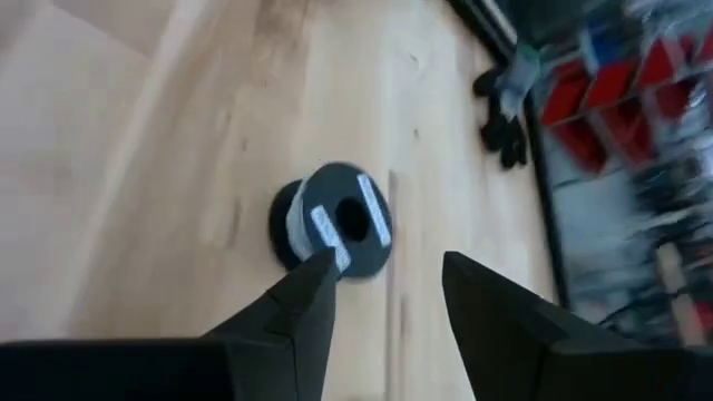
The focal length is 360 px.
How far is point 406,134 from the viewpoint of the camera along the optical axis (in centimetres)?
33.6

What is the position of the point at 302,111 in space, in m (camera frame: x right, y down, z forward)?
(-0.038, -0.062, 0.248)

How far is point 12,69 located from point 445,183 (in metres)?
0.316

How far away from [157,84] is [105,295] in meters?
0.104

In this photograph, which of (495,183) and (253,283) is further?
(495,183)

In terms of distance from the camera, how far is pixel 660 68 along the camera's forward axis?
2.367m

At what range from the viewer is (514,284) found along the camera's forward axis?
0.267 ft

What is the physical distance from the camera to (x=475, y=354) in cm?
8.1

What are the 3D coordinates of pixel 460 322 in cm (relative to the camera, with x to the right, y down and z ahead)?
(2.5, 3.0, 8.9)

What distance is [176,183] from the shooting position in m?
0.174

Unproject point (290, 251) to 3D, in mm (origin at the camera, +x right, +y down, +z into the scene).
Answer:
(-39, 28, 208)

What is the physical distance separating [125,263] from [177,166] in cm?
5.2

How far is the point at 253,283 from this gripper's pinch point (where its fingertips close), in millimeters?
106

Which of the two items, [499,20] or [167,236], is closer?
[167,236]

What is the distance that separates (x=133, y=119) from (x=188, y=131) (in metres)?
0.026

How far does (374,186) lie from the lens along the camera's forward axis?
226 millimetres

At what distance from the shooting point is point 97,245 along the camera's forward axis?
0.145m

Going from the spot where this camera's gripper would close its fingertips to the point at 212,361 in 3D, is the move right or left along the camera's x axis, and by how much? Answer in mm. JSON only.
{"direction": "left", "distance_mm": 25}

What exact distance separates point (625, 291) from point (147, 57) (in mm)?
3010

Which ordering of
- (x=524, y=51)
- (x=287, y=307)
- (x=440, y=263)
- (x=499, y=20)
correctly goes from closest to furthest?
(x=287, y=307)
(x=440, y=263)
(x=524, y=51)
(x=499, y=20)

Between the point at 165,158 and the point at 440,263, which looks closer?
the point at 165,158

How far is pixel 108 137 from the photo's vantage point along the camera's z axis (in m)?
0.158

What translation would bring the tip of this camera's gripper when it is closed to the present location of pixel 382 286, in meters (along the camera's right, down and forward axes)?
(0.007, 0.042, 0.149)

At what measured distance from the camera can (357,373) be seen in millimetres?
223

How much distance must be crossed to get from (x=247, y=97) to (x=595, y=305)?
3.017 meters

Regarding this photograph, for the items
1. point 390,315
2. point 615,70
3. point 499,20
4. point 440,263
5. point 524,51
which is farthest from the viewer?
point 615,70

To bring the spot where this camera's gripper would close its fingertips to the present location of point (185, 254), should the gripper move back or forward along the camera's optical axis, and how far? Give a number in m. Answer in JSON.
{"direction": "forward", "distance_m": 0.059}
